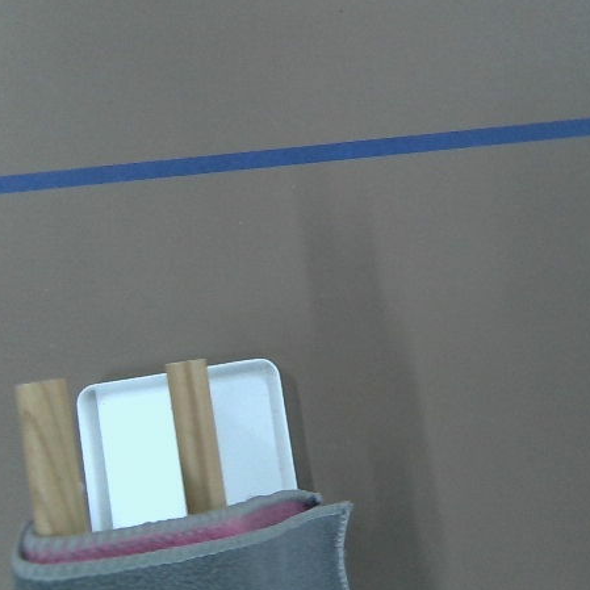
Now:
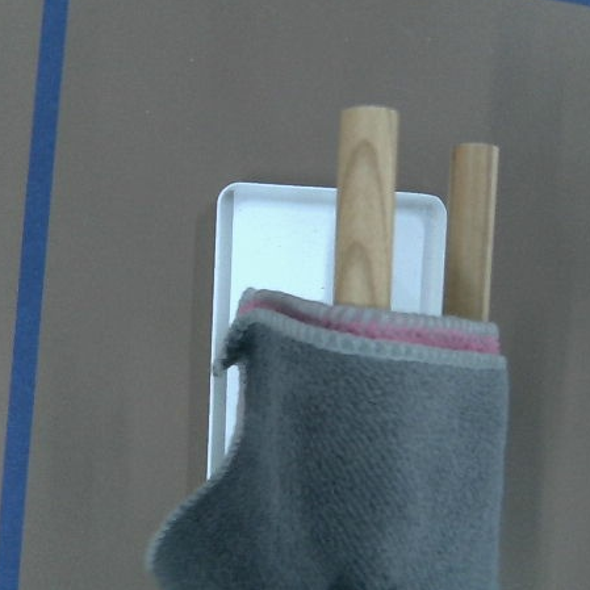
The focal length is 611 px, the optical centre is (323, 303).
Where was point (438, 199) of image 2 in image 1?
[272, 358]
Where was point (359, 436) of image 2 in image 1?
out of view
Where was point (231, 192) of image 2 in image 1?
[92, 391]
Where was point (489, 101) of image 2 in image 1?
[306, 262]
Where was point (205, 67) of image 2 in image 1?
[59, 294]
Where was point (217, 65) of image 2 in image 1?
[68, 290]
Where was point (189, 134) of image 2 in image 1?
[54, 351]
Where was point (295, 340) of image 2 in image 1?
[11, 570]
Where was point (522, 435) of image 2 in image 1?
[400, 561]
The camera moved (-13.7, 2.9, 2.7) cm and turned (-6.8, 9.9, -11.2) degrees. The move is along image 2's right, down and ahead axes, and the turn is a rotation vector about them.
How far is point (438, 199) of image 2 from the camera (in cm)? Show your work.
Same point in image 1: (272, 358)
Lens distortion: small
Corrected for the turn = (272, 358) rotated by (6.8, -9.9, 11.2) degrees = (161, 264)
Parallax in x = 161 - 438 = -277 px
Pixels from centre = 161 - 323 = -162 px
Depth = (focal length · move right - pixels from centre · move ahead) / parallax = (611 · (-13.7) - (-162) · 2.7) / (-277) = (-8370.7 - (-437.4)) / (-277) = -7933.3 / (-277) = 28.6 cm
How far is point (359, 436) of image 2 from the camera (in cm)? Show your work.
Same point in image 1: out of view, so can't triangulate
Depth ≈ 14.3 cm
